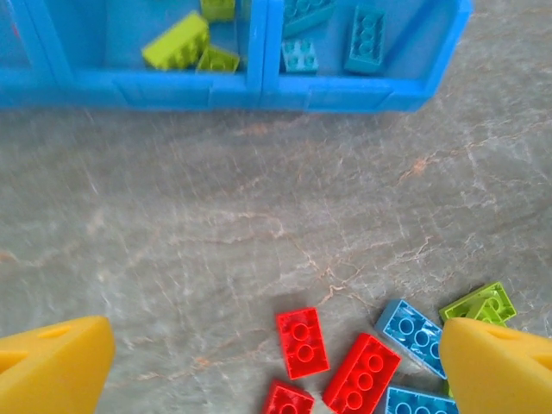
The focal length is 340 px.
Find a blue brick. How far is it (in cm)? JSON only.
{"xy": [401, 323], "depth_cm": 28.4}
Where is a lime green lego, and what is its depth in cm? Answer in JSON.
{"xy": [177, 49], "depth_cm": 29.3}
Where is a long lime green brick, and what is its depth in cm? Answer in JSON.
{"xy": [493, 292], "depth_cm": 30.6}
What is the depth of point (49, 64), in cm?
23.7
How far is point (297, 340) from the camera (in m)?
0.27
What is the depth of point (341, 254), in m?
0.31
